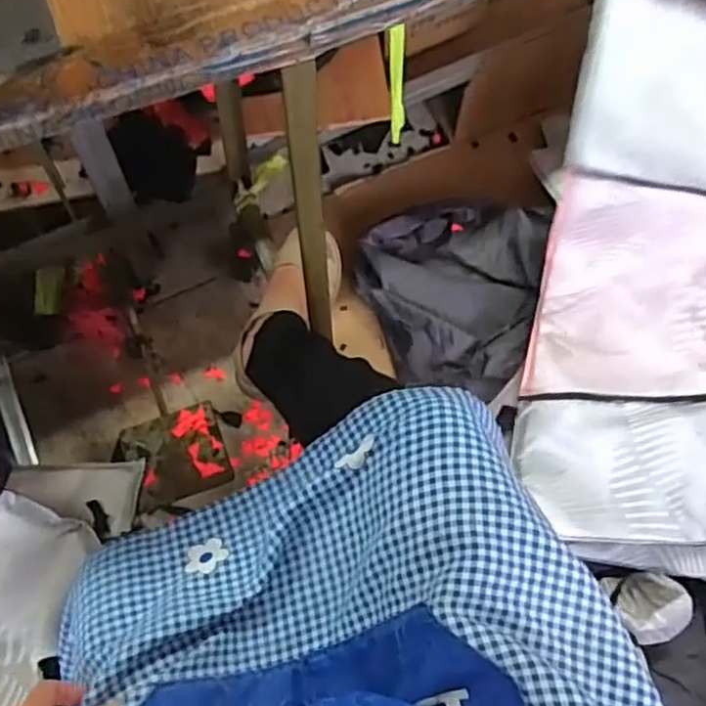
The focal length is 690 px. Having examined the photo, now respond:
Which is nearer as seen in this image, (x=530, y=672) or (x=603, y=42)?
(x=530, y=672)

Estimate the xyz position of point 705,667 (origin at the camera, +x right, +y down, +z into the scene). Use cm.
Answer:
(50.5, 45.2, 94.9)

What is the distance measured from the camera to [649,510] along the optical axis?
3.176 ft

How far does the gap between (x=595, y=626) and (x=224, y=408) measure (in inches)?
31.02

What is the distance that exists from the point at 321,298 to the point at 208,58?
14.87 inches

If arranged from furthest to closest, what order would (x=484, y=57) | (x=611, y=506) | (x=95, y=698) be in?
(x=484, y=57)
(x=611, y=506)
(x=95, y=698)

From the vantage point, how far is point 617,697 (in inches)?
17.54

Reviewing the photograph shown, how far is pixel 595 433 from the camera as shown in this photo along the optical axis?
1.02m

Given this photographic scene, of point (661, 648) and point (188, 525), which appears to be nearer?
point (188, 525)

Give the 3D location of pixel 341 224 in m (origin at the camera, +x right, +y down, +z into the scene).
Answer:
(-0.022, -0.210, 1.221)

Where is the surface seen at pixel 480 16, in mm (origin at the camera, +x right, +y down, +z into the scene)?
(211, -554, 1272)

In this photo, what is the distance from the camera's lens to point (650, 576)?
0.97m

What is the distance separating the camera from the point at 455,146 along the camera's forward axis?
1357mm

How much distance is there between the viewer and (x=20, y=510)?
2.228 feet

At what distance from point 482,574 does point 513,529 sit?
41mm

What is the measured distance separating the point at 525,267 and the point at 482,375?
0.702 feet

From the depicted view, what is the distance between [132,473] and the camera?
0.74 metres

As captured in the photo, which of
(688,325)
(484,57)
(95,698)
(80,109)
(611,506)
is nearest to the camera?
(80,109)

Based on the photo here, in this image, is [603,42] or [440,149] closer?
[603,42]

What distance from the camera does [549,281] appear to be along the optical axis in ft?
3.61

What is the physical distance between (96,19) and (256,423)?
769mm

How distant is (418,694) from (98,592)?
10.98 inches

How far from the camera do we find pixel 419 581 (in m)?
0.49
